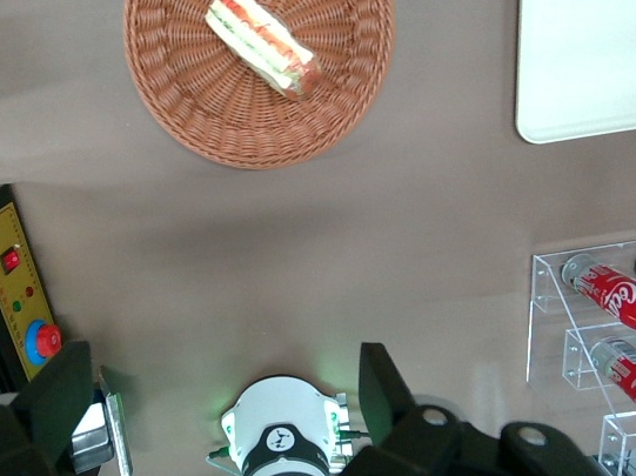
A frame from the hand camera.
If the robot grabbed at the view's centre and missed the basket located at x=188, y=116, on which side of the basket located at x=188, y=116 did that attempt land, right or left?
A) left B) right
B)
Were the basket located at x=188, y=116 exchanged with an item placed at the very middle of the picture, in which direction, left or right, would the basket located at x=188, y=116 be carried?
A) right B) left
A)
